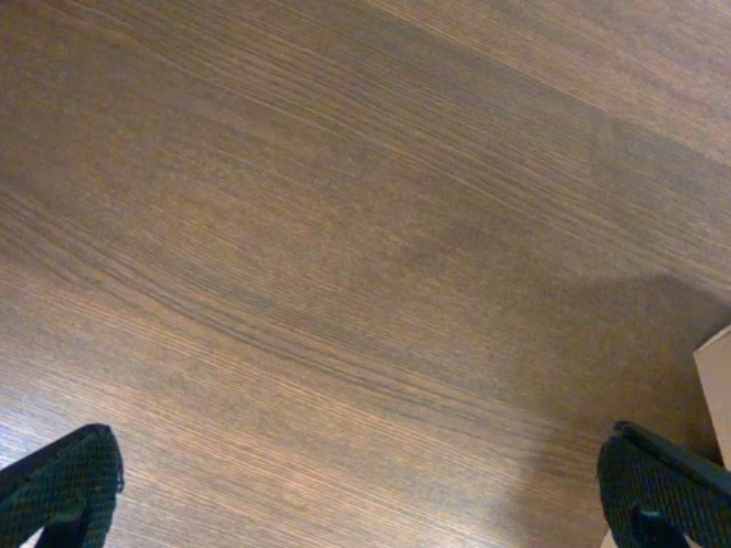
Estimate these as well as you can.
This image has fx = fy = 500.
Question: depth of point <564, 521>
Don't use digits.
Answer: Thirty-five centimetres

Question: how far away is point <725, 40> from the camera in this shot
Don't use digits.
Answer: Forty centimetres

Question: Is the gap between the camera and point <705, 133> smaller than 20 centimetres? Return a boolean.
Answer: False

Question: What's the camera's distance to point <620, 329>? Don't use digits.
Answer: Thirty-seven centimetres

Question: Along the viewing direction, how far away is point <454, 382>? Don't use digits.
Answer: Thirty-five centimetres

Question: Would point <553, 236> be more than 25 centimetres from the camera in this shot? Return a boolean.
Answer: True

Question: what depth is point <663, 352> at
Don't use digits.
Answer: Thirty-seven centimetres

